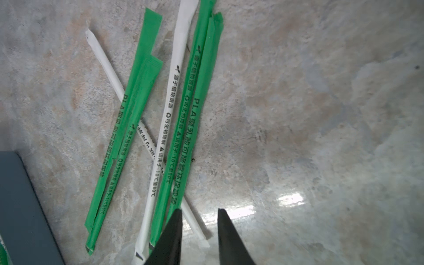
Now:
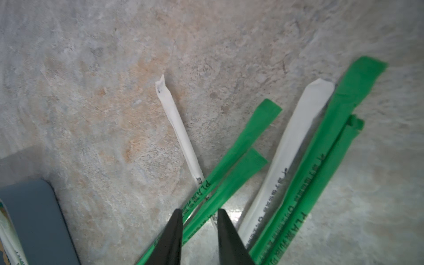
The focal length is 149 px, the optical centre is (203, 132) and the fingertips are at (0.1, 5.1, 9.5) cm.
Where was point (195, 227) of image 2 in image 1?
[124, 139]
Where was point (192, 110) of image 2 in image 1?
[114, 47]
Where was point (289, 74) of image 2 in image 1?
out of view
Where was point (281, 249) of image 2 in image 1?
[186, 136]
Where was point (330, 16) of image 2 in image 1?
out of view
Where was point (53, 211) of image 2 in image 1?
[22, 179]
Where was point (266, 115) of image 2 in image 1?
[153, 24]
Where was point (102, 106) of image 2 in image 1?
[50, 66]
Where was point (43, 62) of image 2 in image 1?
[4, 43]
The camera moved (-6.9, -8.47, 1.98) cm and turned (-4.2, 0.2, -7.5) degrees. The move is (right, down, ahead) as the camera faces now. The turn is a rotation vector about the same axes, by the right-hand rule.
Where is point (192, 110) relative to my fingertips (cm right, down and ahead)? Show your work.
Same point in image 1: (114, 47)
Lens distortion: small
With the camera's turn undone = (114, 47) rotated by (4.2, -0.2, 7.5) degrees = (122, 20)
Shift in y = 20 − 110 = -90 px
Pixels from centre = 20 − 132 = -112 px
Depth = (focal length × move down − pixels from centre × move ahead) ÷ shift = (149 × (-8.47) − (-112) × 1.98) ÷ (-90) = (-1262.03 − (-221.76)) ÷ (-90) = -1040.27 ÷ (-90) = 11.6 cm
Right of the camera = (x − centre x) × depth ÷ focal length = (192 − 203) × 11.6 ÷ 149 = -0.9 cm
Down from the camera = (y − centre y) × depth ÷ focal length = (110 − 132) × 11.6 ÷ 149 = -1.7 cm
Offset = (right, down, depth) − fingertips = (-0.9, -1.7, 11.6) − (0.1, 5.1, 9.5) = (-1.0, -6.8, 2.1) cm
If I closed now, would that point be between the fingertips? no
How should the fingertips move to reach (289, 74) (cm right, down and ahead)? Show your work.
Same point in image 1: out of view, so can't triangulate
Estimated depth ≈ 9.9 cm
Right of the camera ≈ 5.8 cm
Down from the camera ≈ -3.6 cm
Offset = (right, down, depth) − fingertips = (5.8, -3.6, 9.9) − (0.1, 5.1, 9.5) = (5.7, -8.7, 0.4) cm
If I closed now, would that point be between the fingertips? no
